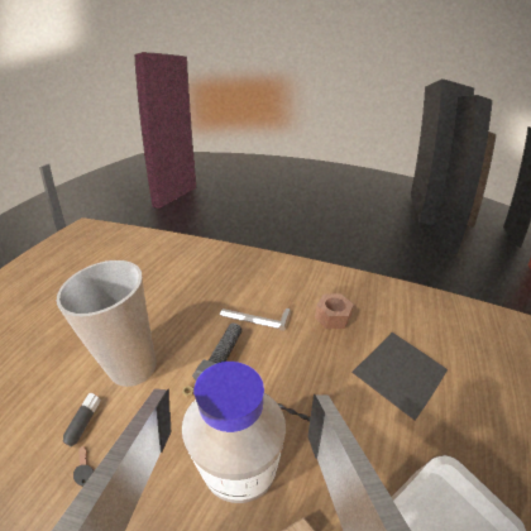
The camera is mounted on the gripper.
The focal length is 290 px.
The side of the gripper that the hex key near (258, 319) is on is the right.
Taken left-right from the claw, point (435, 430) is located 17.5 cm to the right.
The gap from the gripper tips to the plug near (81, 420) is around 19.1 cm.
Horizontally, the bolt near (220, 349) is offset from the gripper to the left.
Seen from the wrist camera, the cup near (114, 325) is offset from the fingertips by 9.7 cm to the left.
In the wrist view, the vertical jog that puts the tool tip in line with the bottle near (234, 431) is 1.4 cm down.
